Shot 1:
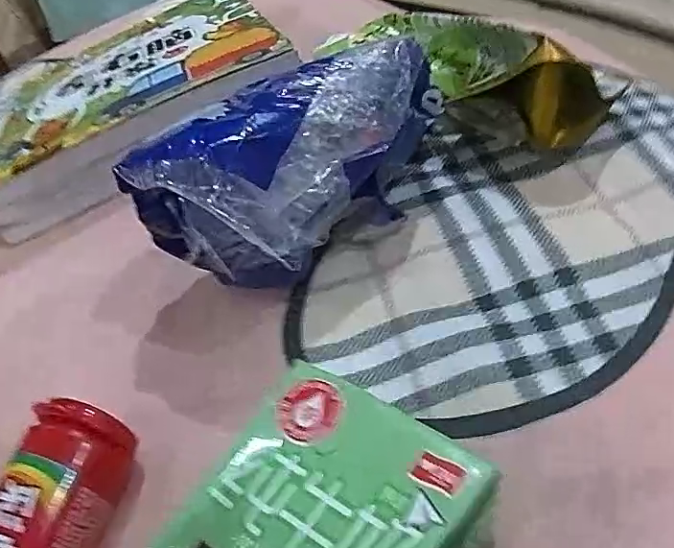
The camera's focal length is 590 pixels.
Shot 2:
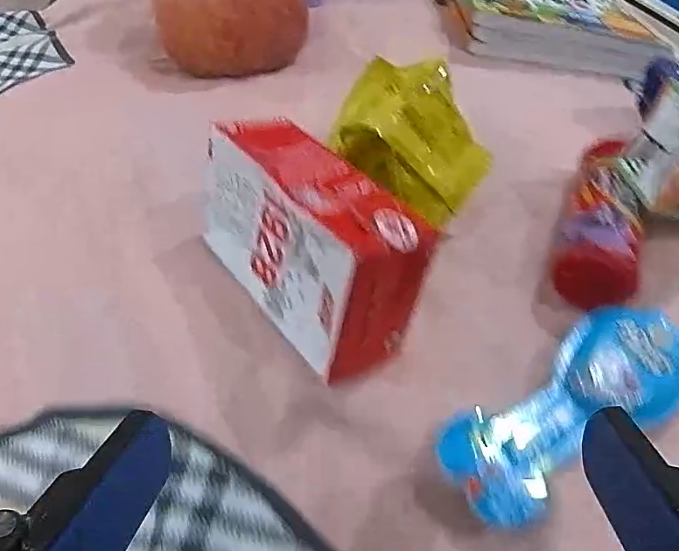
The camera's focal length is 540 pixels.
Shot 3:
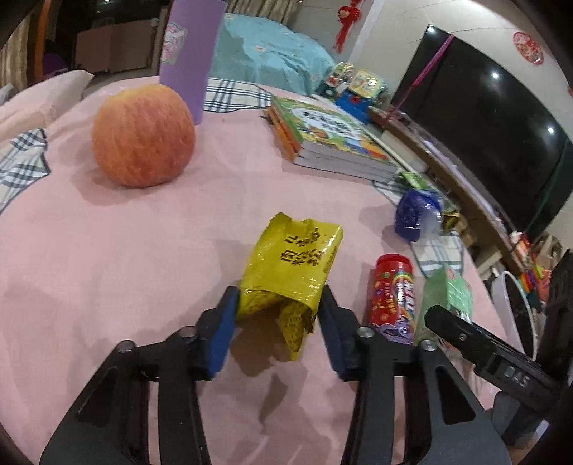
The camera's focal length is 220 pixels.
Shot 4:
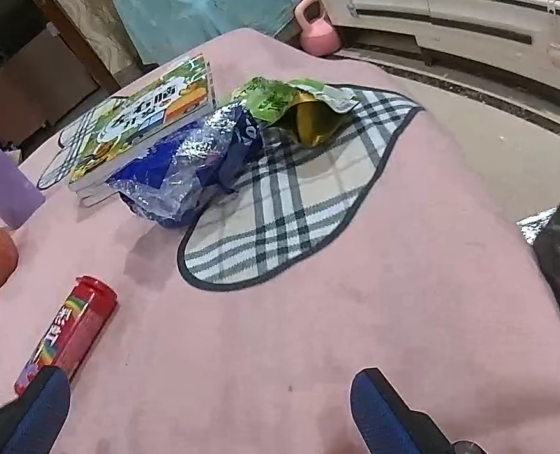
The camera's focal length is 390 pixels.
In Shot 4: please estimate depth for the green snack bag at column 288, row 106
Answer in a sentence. It's roughly 239 millimeters from the lens.
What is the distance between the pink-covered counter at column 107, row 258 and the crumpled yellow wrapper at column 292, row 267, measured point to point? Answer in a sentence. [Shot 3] I'd say 113 millimeters.
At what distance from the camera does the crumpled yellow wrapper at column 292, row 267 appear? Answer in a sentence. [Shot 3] Its depth is about 101 millimeters.
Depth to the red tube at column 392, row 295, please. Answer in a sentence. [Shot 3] It's about 132 millimeters away.
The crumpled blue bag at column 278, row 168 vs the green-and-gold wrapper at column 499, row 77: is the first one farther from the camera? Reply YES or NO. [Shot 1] NO.
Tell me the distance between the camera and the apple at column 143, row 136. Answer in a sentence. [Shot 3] It's roughly 123 millimeters from the lens.
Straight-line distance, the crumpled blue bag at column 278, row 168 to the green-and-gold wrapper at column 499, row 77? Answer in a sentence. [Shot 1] It's about 85 millimeters.
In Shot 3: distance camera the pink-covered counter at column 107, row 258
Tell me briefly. Roughly 109 millimeters from the viewpoint.
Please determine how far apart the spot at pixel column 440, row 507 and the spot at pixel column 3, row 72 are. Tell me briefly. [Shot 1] Just about 2436 millimeters.
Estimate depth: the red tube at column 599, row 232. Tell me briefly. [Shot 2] Maybe 179 millimeters.
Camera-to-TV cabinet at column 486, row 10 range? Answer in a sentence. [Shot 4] Its depth is about 822 millimeters.
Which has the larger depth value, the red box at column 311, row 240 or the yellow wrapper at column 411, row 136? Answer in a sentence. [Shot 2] The yellow wrapper is deeper.
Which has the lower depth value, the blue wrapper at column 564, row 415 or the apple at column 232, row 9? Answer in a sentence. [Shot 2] The blue wrapper is closer to the camera.
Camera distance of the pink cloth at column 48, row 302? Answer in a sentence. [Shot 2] It's about 179 millimeters away.
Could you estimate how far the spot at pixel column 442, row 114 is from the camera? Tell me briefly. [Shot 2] Estimated at 195 millimeters.
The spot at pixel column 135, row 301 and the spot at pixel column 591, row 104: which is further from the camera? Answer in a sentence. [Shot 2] I think the spot at pixel column 591, row 104.
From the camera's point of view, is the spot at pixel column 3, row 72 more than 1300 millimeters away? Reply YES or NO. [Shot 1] YES.
